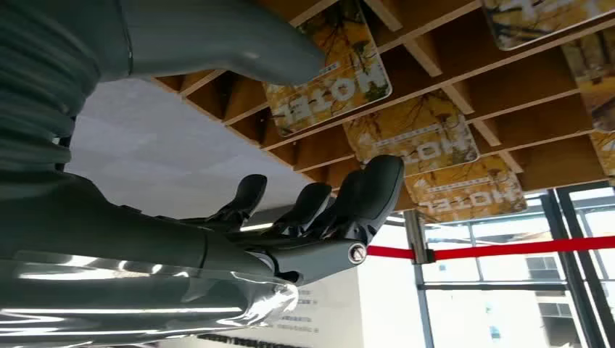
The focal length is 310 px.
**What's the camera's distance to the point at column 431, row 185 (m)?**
0.170

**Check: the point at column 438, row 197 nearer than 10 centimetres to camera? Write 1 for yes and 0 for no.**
0

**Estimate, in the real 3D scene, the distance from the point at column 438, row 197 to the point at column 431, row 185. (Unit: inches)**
0.3

